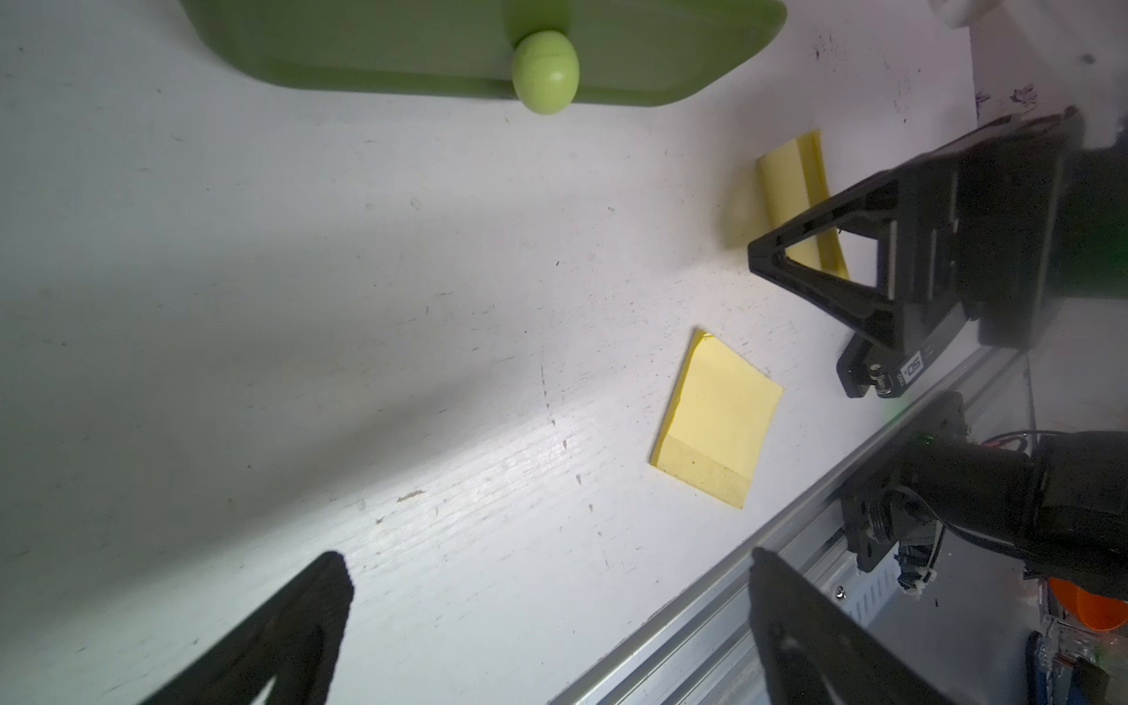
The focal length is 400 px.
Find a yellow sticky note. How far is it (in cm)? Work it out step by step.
Location: (722, 405)
Opposite edges: (695, 486), (740, 357)
Apparent size = √((740 − 695)² + (486 − 357)²) = 137 px
Real size ≈ 7.7 cm
Depth = focal length × real size ÷ apparent size = 400 × 7.7 ÷ 137 = 22.5 cm
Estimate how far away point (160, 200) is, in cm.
12.1
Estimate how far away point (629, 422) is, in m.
0.207
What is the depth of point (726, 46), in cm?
16.0
